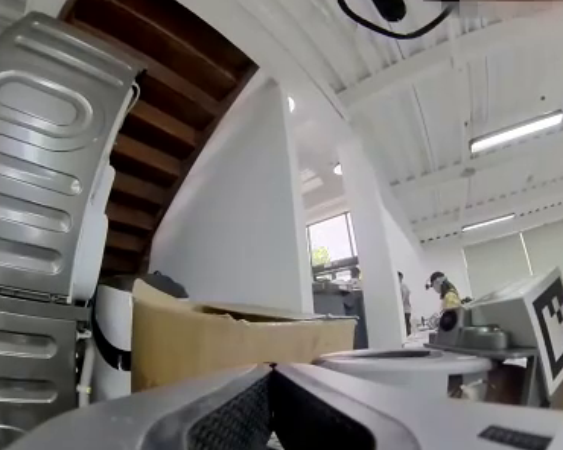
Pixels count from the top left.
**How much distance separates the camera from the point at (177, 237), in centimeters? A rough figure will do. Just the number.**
183

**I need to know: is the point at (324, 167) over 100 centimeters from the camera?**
yes

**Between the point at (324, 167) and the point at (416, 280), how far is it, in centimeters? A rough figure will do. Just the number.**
388

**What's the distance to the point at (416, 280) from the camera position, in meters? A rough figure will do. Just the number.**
4.80

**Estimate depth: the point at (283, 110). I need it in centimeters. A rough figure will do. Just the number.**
143

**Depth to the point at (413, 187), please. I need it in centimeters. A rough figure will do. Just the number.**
320

